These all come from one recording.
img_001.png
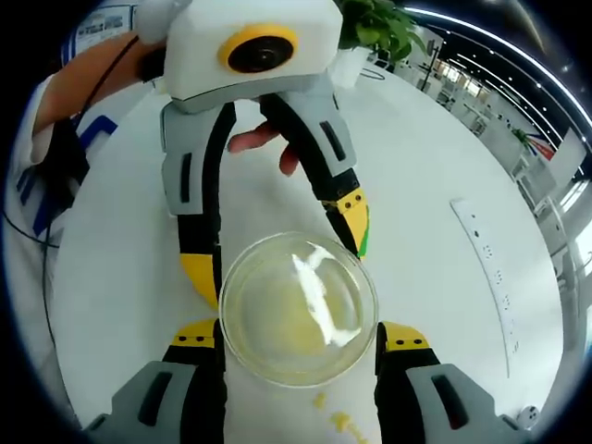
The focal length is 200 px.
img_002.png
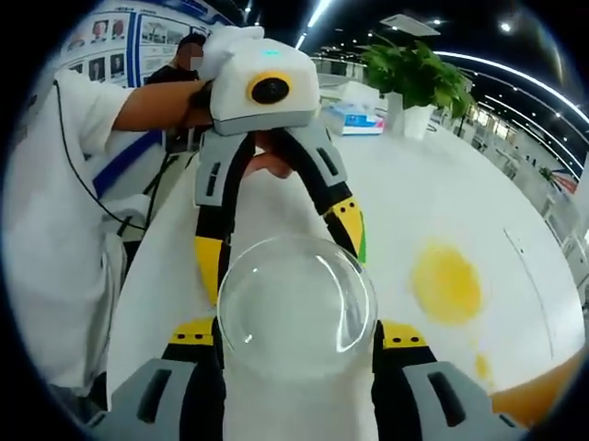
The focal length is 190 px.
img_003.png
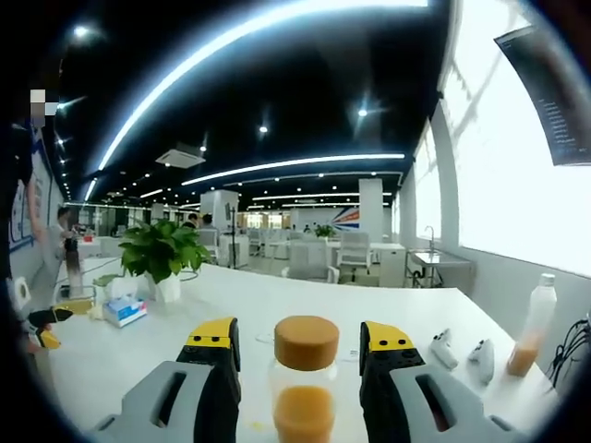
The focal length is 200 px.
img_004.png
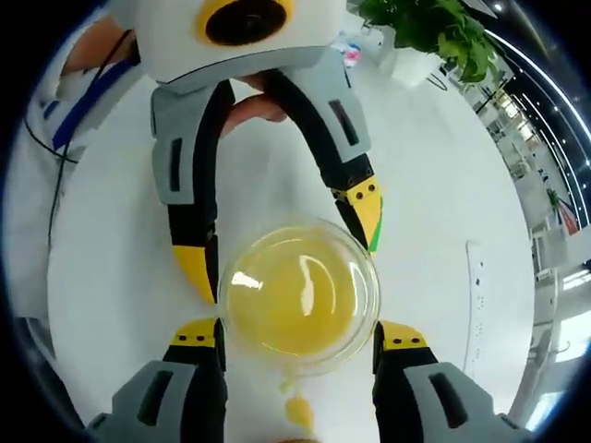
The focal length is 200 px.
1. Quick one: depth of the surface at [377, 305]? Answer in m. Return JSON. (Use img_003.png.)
{"estimate_m": 0.666}
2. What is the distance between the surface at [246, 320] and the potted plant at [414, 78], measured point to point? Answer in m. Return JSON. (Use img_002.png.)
{"estimate_m": 0.582}
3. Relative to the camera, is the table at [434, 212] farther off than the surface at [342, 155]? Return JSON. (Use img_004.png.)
{"estimate": true}
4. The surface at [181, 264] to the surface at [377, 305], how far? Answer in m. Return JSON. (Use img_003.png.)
{"estimate_m": 0.712}
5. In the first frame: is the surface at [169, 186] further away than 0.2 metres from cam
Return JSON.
{"estimate": false}
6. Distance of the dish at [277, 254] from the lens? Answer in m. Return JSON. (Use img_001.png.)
{"estimate_m": 0.123}
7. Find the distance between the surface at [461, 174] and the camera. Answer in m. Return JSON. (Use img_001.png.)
{"estimate_m": 0.274}
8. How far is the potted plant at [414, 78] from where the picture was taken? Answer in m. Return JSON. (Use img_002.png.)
{"estimate_m": 0.325}
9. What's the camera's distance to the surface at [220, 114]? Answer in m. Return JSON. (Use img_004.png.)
{"estimate_m": 0.082}
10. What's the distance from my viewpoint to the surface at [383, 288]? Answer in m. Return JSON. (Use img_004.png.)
{"estimate_m": 0.157}
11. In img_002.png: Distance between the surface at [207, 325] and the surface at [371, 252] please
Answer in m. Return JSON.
{"estimate_m": 0.149}
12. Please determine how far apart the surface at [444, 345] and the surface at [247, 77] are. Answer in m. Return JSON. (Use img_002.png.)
{"estimate_m": 0.239}
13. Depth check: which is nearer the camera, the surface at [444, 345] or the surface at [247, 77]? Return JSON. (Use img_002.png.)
{"estimate": "surface at [247, 77]"}
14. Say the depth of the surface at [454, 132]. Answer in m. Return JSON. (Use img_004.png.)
{"estimate_m": 0.332}
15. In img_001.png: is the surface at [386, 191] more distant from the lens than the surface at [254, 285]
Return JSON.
{"estimate": true}
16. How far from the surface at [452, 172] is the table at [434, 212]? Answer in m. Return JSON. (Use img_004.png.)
{"estimate_m": 0.127}
